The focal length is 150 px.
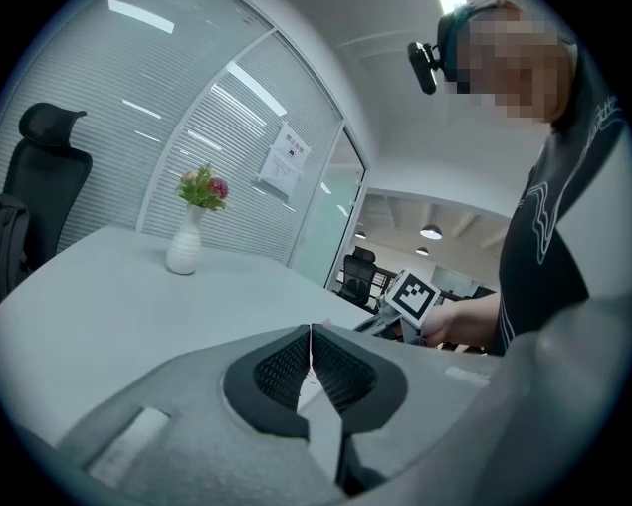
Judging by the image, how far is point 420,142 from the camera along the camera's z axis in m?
1.948

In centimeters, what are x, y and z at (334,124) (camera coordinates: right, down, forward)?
(20.6, -139.2, 131.6)

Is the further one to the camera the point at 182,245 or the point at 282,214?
the point at 282,214

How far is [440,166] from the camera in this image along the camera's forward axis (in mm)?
1755

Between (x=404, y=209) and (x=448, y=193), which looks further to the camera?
(x=404, y=209)

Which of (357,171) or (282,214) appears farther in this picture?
(357,171)

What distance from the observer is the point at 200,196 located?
33.5cm

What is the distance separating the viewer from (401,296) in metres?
0.200

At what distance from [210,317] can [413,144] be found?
330.4cm

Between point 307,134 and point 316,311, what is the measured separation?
4.469 feet

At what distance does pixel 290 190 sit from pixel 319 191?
0.525 meters

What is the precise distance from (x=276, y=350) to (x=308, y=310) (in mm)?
434

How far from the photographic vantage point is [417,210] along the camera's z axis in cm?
373.5

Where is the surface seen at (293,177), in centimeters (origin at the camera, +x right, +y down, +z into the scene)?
(-18.6, -61.3, 113.8)

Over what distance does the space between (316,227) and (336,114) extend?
1332 millimetres

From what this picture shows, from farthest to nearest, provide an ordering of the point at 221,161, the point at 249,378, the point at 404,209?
the point at 404,209 > the point at 221,161 > the point at 249,378

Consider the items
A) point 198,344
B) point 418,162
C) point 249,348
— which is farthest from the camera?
point 418,162

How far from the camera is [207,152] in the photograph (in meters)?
0.618

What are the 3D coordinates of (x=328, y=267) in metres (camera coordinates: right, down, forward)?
(0.199, 0.223, 2.294)

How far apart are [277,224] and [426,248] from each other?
465.8 centimetres

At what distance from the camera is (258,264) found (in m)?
0.835

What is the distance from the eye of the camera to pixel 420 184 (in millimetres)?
1912

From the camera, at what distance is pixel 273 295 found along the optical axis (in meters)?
0.504
